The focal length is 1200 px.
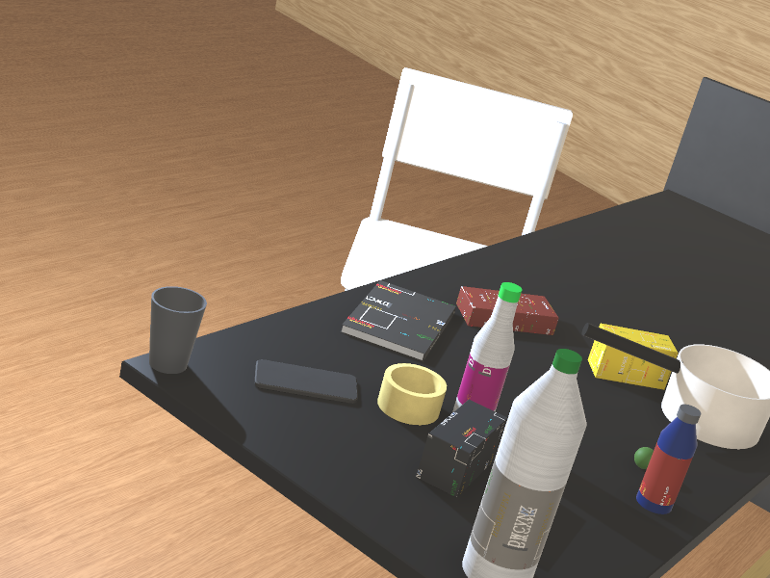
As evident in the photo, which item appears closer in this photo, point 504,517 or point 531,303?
point 504,517

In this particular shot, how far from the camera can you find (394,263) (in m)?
2.81

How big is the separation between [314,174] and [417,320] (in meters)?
2.58

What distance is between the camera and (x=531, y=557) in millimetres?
1431

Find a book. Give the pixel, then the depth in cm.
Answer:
[399,320], 201.8 cm

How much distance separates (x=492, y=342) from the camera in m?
1.71

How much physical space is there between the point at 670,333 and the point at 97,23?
4158 mm

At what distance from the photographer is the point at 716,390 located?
6.146 ft

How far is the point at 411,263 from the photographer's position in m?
2.83

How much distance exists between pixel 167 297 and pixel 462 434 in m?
0.47

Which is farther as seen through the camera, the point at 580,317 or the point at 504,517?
the point at 580,317

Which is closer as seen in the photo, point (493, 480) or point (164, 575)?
point (493, 480)

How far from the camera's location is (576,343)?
6.988ft

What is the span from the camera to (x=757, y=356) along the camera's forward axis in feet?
7.41

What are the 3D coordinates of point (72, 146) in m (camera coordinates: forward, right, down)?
(4.243, -1.102, -0.501)

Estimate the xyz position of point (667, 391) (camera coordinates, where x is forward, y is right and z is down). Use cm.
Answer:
(197.0, 46.3, 16.8)

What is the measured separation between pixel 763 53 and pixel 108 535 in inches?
123.87

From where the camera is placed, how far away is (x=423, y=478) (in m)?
1.63
